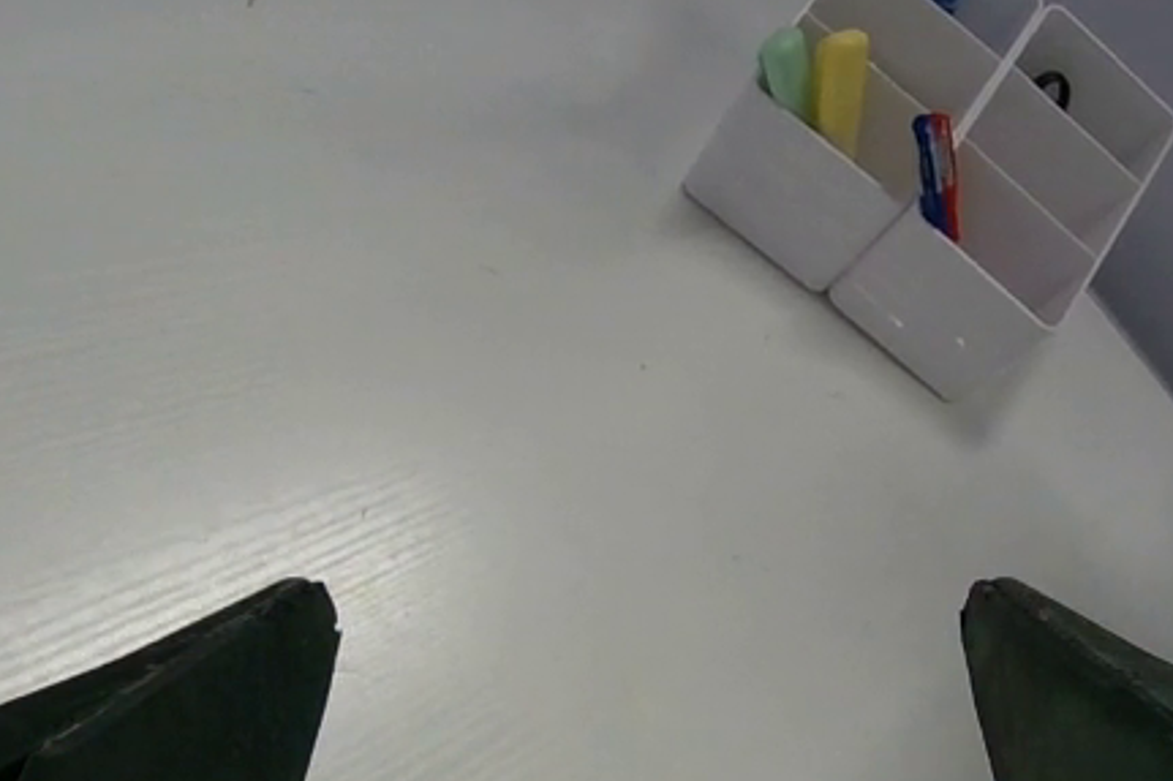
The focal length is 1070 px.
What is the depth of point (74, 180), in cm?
35.9
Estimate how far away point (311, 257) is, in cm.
39.3
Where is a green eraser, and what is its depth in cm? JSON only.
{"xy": [785, 47], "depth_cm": 47.1}
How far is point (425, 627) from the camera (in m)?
0.341
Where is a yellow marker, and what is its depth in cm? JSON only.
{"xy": [839, 58], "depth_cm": 47.0}
